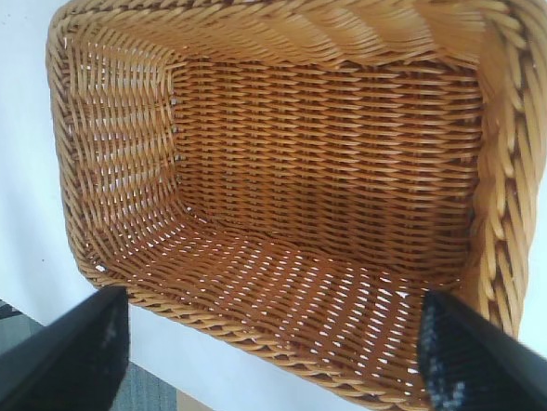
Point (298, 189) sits 29.7cm from the camera.
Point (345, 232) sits 28.7cm from the camera.
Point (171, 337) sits 42.3cm from the camera.
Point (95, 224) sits 31.5cm from the camera.
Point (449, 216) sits 25.2cm from the camera.
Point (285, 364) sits 24.2cm from the camera.
